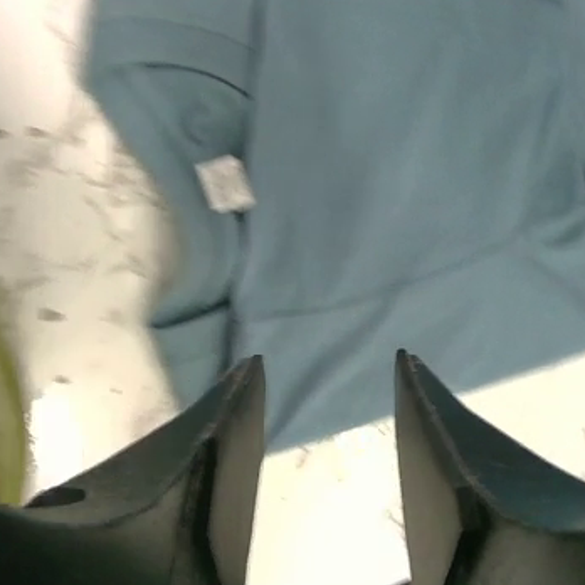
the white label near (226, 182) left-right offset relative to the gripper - 5 cm to the left
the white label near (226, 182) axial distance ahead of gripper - 17 cm
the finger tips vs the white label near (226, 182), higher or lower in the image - lower
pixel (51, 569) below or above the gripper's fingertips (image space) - below
